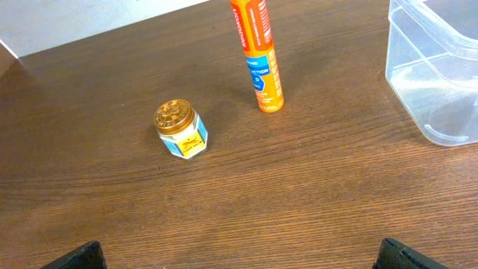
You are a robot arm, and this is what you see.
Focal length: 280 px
(1) Check whether the end effector's approach axis comes within 3 cm of the small gold-lidded jar near (x=178, y=122). Yes or no?
Solution: No.
(2) Going 40 cm along the direction the fingers point: short of the small gold-lidded jar near (x=178, y=122) still? Yes or no?
Solution: No.
(3) How much farther forward along the gripper's pointing direction is the container near (x=257, y=51) than the fingertips? No need to be exact.
Solution: 19 cm.
(4) The gripper must shift which way to line up with the container near (x=257, y=51), left or right?
Solution: Right.
